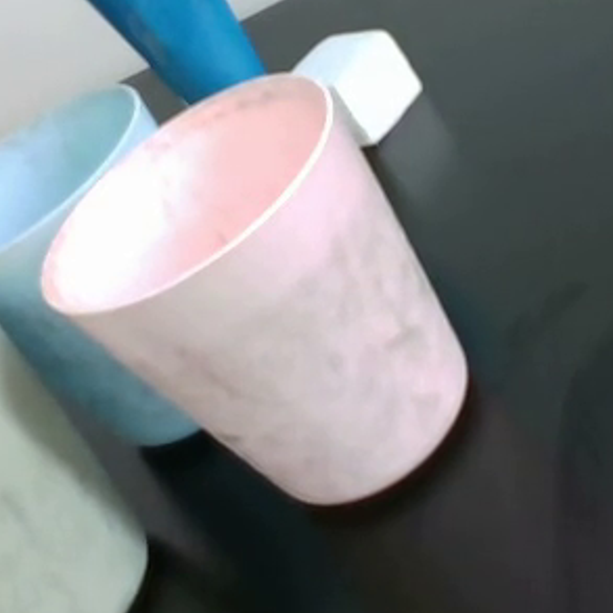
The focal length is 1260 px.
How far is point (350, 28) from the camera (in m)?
0.435
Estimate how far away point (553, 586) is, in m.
0.224
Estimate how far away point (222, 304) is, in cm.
22.1
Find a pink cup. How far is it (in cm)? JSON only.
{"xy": [241, 262], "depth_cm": 21.8}
